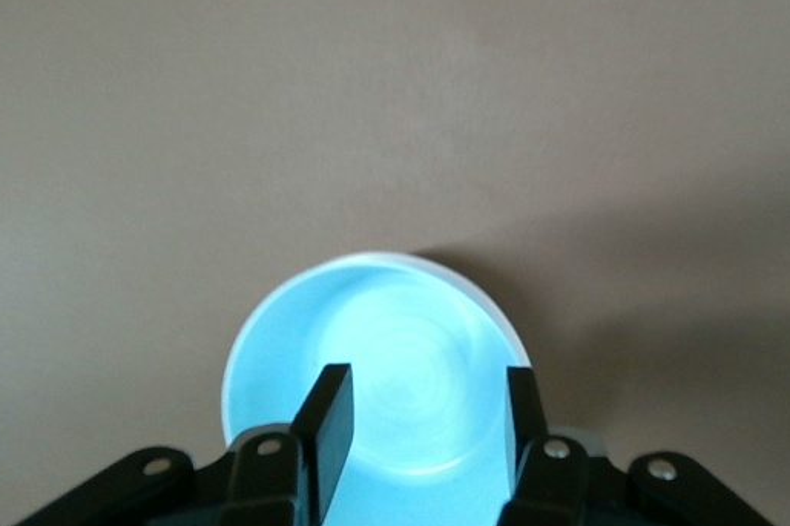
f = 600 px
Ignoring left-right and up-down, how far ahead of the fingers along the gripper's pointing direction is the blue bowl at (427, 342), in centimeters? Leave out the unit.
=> 8.1
